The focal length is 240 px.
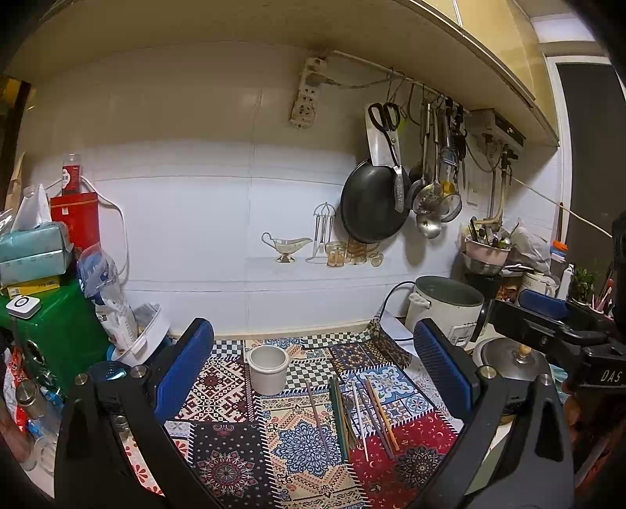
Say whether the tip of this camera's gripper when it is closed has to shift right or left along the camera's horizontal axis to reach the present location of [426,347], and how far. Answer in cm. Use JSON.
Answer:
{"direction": "right", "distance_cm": 5.3}

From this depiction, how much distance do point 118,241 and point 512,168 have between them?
1474 mm

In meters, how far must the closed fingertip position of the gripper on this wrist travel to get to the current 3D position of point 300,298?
0.542

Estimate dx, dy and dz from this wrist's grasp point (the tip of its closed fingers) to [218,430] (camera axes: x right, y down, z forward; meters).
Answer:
(-0.184, 0.308, 0.214)

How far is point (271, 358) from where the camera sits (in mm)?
503

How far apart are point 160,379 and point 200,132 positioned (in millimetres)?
555

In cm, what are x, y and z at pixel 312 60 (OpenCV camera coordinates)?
(-0.3, -47.3, 45.6)

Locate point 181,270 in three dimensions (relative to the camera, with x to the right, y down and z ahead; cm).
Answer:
(-33.1, 4.4, 53.6)

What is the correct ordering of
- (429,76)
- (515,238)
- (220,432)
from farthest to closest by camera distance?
(515,238)
(429,76)
(220,432)

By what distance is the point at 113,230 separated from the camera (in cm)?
44.5

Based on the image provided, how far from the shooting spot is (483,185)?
80.1cm

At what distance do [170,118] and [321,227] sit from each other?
0.479 metres

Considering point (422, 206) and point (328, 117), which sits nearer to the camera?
point (328, 117)

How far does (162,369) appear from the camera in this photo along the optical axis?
6.9 centimetres

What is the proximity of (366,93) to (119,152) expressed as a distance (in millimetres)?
666

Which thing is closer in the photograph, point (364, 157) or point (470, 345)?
point (364, 157)

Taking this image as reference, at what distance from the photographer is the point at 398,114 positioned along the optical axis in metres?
0.514

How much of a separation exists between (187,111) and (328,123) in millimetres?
352

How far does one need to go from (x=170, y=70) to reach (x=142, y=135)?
18.0 cm

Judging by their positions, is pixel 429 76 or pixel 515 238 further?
pixel 515 238

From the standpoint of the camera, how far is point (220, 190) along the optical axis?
1.706ft

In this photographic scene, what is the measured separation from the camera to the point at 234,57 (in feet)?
1.392

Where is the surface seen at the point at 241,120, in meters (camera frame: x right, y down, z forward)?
(-0.170, -0.311, 0.485)

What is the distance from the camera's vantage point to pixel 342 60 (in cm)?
49.4

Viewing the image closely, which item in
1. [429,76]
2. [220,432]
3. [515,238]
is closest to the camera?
[220,432]

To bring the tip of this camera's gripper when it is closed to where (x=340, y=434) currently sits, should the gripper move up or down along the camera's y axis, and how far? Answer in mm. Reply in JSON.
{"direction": "down", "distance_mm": 324}

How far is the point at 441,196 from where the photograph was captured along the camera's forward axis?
0.626 m
